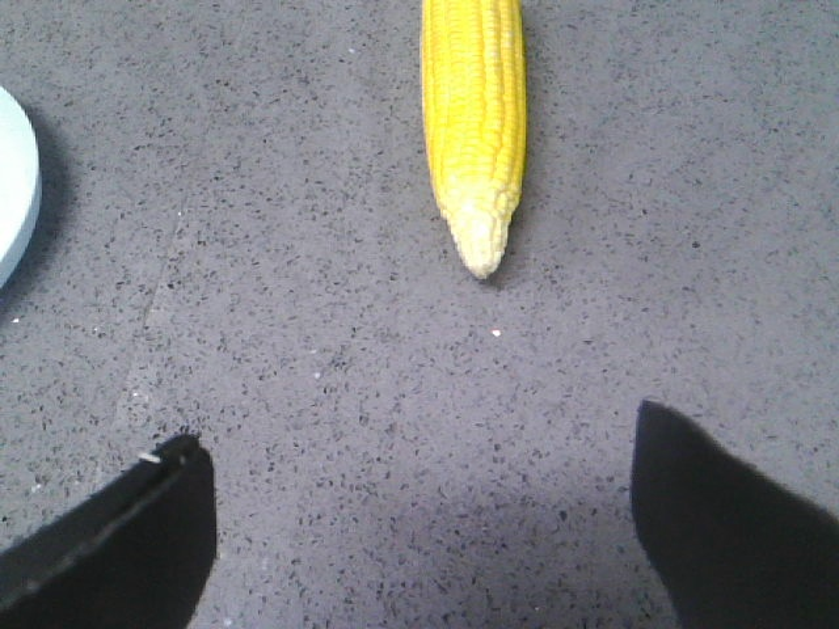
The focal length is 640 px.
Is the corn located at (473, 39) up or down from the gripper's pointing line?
Move the gripper up.
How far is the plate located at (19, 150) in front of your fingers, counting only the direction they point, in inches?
I'd say 8.2 inches.
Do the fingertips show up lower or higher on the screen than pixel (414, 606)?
The fingertips are higher in the camera image.
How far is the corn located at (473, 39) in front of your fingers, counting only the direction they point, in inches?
I'd say 8.6 inches.
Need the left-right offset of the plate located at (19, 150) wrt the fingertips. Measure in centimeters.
That's 18.8 centimeters left.
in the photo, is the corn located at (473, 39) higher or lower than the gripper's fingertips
The corn located at (473, 39) is higher in the photo.
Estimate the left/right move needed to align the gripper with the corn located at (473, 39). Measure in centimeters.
Probably 2.2 centimeters right.
